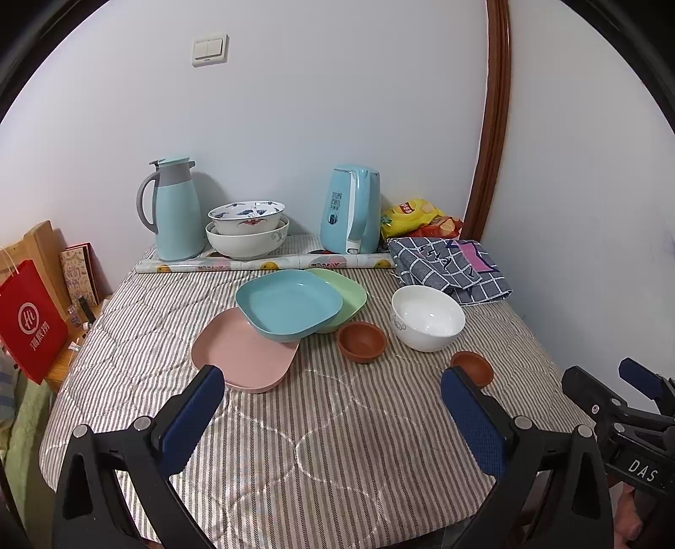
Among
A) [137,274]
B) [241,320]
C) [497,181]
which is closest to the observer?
[241,320]

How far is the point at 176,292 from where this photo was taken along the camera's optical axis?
0.45 meters

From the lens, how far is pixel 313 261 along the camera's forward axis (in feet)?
1.77

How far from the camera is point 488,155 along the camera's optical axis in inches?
23.93

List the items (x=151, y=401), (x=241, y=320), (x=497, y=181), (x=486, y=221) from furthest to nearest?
(x=486, y=221) → (x=497, y=181) → (x=241, y=320) → (x=151, y=401)

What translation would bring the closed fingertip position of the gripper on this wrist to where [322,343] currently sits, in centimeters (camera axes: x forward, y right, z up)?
(25.5, -1.6, -4.0)

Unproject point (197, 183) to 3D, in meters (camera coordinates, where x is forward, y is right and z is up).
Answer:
(0.569, -0.358, 0.289)

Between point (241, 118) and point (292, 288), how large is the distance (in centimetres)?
45.8

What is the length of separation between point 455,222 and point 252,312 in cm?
54.2

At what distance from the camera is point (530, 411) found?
28.3 centimetres

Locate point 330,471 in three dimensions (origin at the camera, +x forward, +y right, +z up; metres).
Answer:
(0.228, -0.003, -0.188)

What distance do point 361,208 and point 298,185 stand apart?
0.24m

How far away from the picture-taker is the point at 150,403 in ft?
0.84

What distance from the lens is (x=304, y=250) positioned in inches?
24.60

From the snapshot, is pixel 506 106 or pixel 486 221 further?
pixel 486 221

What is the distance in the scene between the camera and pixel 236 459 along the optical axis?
22.6 centimetres

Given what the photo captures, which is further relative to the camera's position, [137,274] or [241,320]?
[137,274]

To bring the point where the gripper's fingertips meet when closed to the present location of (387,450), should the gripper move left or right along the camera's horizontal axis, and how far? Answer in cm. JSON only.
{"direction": "right", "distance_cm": 6.2}

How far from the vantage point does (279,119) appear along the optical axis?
0.53 meters

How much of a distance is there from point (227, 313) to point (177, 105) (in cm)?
55.9

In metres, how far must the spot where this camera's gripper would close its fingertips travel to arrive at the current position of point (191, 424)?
0.08

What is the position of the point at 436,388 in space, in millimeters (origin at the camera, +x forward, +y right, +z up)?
(325, 143, -133)

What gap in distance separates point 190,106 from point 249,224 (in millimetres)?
382

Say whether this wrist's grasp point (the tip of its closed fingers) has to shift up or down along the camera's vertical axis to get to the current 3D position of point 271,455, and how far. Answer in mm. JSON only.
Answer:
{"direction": "down", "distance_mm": 141}

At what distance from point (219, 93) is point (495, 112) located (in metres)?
0.77

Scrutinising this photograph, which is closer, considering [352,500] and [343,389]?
[352,500]

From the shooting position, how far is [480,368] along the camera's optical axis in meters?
0.33
